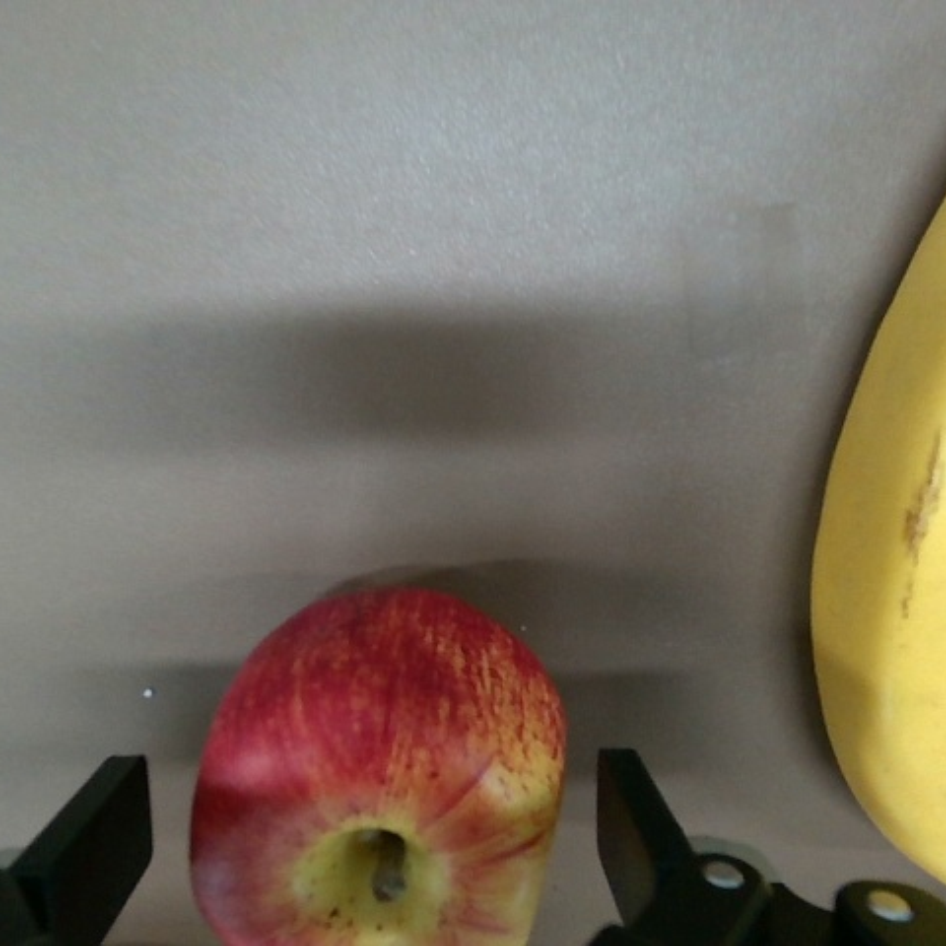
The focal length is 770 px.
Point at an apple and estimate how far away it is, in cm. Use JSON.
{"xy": [383, 777], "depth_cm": 11.5}
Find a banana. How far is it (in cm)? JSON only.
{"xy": [929, 582], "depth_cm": 13.3}
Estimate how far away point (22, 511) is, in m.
0.175
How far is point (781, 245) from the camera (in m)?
0.151
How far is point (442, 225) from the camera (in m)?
0.154
